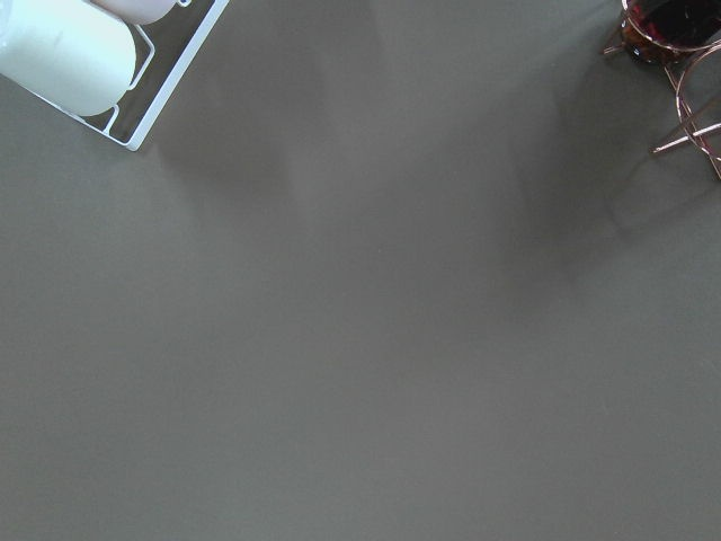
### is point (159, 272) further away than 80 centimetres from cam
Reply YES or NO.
NO

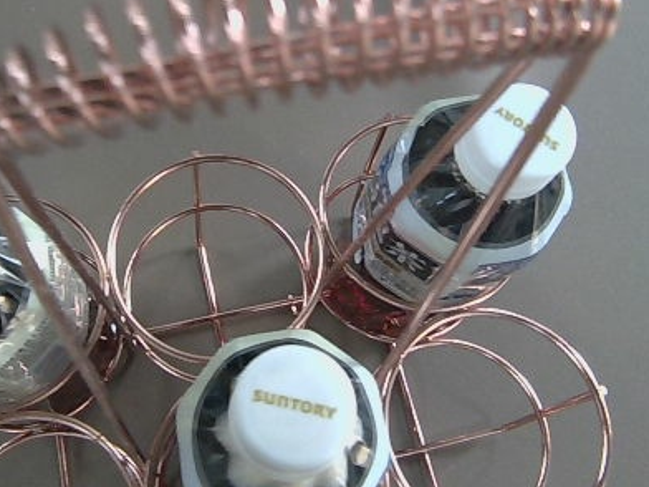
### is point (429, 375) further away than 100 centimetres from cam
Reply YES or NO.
NO

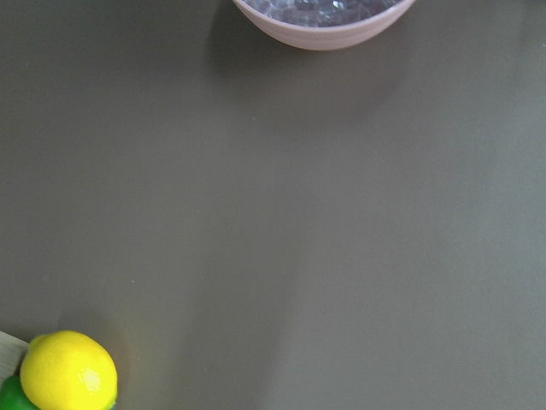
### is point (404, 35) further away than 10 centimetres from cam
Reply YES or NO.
YES

